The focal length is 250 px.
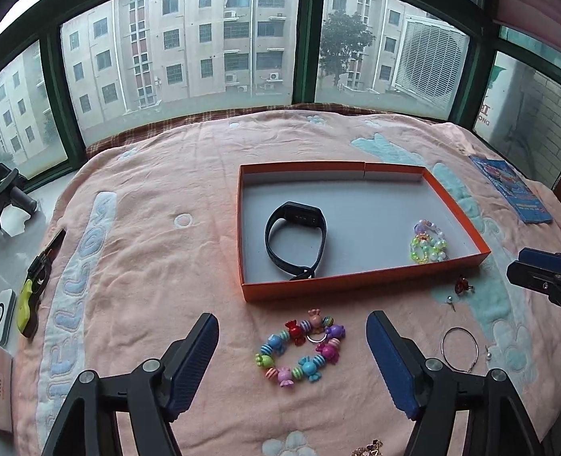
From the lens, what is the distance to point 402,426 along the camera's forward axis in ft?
0.424

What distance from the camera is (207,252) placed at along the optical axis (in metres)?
0.259

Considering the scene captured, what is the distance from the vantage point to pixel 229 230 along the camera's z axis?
0.926ft

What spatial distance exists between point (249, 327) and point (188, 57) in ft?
1.854

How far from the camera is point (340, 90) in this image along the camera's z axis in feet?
1.908

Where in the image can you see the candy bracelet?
(302, 349)

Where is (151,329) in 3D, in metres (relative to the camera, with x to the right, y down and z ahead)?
(-0.121, 0.090, 0.192)

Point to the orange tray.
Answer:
[355, 281]

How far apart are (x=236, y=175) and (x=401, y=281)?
269 mm

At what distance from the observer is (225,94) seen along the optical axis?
20.90 inches

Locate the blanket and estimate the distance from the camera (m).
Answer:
[150,251], 0.258 m

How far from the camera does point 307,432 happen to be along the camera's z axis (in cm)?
13.6

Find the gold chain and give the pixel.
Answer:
(365, 454)

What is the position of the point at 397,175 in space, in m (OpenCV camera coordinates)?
(0.189, -0.088, 0.363)

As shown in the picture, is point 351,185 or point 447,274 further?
point 351,185

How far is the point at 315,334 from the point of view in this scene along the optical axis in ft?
0.644

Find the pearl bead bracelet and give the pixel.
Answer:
[430,243]

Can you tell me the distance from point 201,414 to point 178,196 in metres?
0.278

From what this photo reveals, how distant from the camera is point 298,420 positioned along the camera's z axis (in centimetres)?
14.3

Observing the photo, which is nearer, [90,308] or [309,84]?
[90,308]

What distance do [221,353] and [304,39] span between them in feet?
2.020

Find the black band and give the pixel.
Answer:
[295, 236]

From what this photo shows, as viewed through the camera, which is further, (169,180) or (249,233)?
(169,180)
